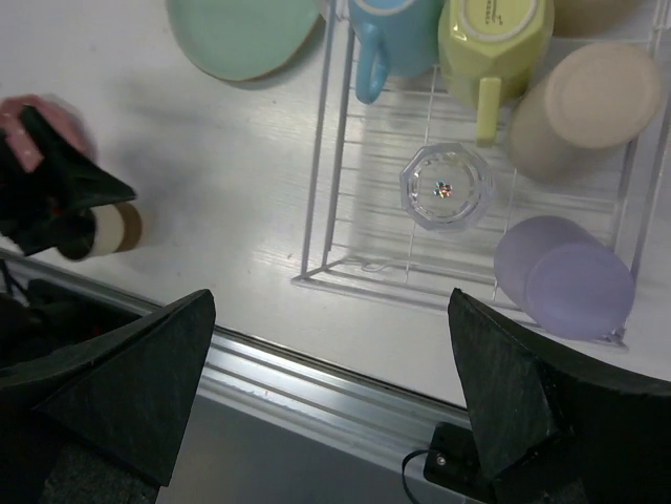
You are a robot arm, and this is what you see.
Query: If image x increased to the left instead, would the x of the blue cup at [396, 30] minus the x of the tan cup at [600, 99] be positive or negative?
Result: Positive
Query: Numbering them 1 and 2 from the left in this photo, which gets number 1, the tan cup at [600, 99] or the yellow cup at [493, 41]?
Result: The yellow cup
